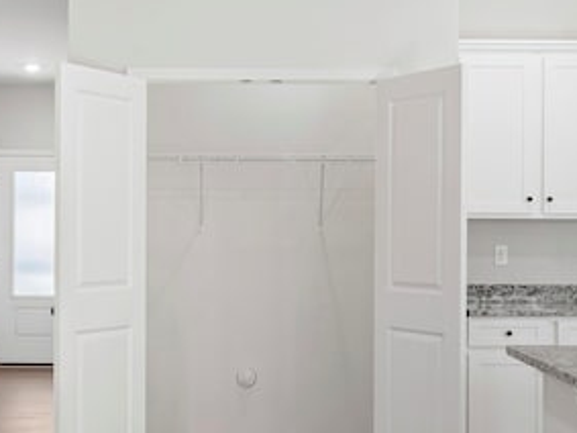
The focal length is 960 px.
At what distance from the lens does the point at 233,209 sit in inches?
219

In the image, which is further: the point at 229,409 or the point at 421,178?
the point at 229,409

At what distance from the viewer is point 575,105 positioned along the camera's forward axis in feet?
17.2

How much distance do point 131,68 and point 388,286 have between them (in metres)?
1.71

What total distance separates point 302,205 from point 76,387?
70.8 inches

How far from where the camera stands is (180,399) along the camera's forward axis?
547cm

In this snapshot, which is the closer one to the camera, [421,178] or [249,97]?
[421,178]

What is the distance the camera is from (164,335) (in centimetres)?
551

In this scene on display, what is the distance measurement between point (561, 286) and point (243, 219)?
1879 millimetres

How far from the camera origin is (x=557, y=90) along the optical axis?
17.2ft

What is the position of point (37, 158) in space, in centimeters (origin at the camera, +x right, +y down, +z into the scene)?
(-253, -58, 966)

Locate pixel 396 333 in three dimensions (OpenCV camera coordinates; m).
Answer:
(0.53, 0.57, 4.69)

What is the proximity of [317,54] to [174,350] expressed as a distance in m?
1.86

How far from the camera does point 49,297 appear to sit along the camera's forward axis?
9.80 m

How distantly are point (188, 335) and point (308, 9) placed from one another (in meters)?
1.94

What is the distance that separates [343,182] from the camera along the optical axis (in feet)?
18.2

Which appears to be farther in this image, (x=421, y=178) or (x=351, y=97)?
(x=351, y=97)

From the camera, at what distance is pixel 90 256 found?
14.7 feet

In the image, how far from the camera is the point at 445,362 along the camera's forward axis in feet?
14.5

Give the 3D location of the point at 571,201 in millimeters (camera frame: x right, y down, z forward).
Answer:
(1524, -80, 5237)

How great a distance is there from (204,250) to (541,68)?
2.11 meters
